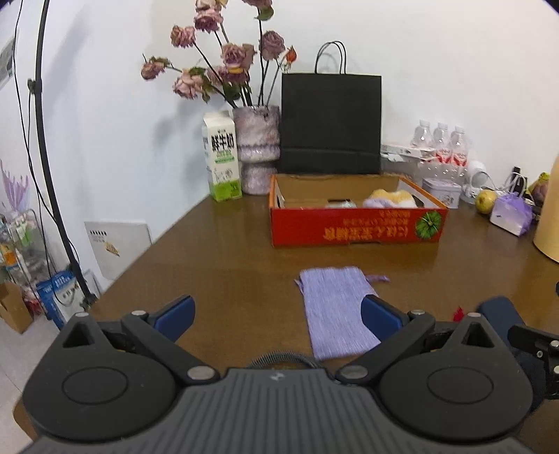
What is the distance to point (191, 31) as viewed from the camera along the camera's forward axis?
0.46 meters

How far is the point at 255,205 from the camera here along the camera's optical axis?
2.067 ft

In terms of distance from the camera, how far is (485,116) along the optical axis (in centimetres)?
57.0

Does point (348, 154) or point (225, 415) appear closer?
point (225, 415)

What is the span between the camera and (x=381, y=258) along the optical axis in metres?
0.40

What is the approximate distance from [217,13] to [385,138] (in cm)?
55.8

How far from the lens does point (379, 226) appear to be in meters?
0.42

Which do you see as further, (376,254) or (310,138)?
(310,138)

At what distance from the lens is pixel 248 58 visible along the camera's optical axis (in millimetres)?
479

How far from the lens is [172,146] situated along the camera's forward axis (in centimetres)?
79.7

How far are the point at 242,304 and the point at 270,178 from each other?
1.449ft

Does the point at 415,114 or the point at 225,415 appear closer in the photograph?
the point at 225,415

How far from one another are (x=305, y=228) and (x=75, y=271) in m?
0.72

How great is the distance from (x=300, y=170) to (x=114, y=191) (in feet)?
2.56

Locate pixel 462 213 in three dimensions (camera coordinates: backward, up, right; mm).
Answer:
(-562, 51, 486)

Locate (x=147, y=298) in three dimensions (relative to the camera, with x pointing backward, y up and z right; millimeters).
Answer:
(-322, -90, -181)

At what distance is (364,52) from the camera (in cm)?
57.8
